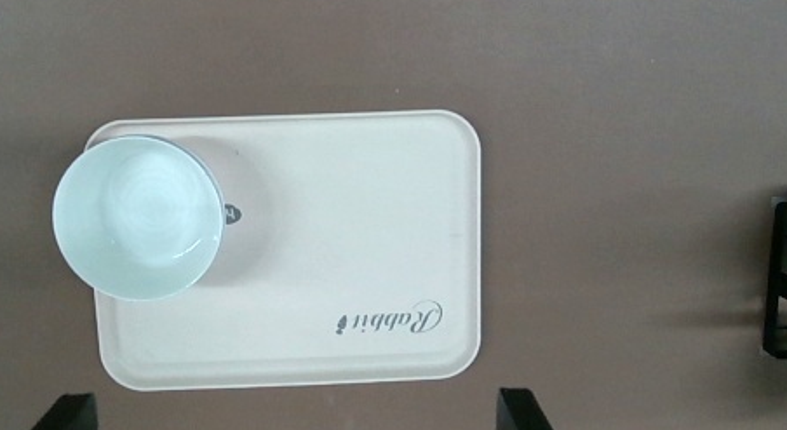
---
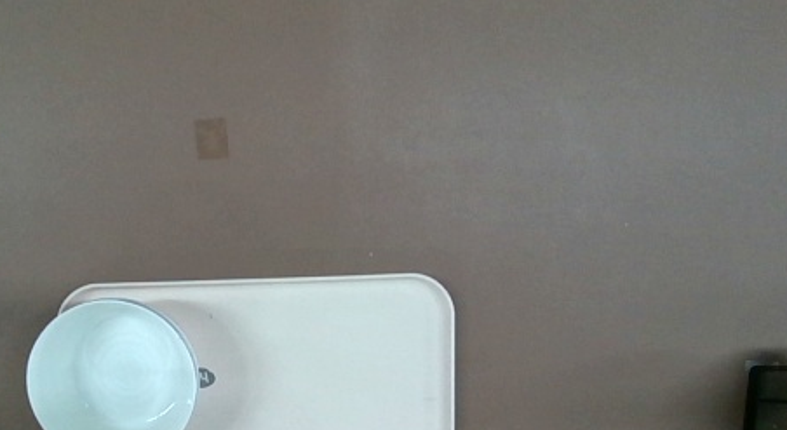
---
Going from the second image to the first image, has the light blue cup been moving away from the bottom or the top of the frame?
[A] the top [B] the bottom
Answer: [B] the bottom
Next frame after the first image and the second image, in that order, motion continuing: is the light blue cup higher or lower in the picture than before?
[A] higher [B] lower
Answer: [B] lower
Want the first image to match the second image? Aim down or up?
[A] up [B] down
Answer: [A] up
